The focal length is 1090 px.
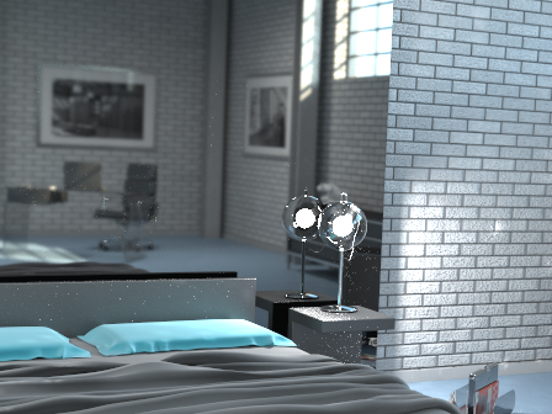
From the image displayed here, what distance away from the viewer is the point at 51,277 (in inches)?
205

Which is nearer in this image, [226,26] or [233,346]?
[233,346]

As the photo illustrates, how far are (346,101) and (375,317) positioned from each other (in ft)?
3.81

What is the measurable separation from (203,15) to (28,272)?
148 cm

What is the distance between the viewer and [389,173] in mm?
6034

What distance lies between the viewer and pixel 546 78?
21.0 ft

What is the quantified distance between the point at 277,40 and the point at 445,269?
1.67 metres

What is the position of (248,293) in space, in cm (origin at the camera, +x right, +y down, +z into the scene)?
(-13, 43, 543)

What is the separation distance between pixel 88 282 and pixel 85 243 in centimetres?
22

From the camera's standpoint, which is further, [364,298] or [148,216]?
[364,298]

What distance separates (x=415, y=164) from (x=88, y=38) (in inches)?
76.7

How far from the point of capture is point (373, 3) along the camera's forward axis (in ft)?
18.9

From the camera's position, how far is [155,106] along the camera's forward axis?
5.33m

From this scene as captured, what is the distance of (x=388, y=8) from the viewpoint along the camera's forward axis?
5785 millimetres

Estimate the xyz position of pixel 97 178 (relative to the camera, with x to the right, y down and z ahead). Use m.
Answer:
(-0.83, -0.13, 5.25)

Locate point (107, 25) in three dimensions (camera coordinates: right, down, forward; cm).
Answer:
(-77, -84, 522)

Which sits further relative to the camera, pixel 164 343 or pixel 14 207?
pixel 14 207

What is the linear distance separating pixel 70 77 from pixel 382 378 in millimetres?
2128

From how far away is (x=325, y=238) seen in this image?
5.46m

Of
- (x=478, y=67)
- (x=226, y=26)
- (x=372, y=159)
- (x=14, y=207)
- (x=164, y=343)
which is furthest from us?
(x=478, y=67)

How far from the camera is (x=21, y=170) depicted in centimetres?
511

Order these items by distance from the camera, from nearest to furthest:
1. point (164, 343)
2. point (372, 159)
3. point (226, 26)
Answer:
point (164, 343) < point (226, 26) < point (372, 159)

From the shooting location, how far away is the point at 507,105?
6.31 m
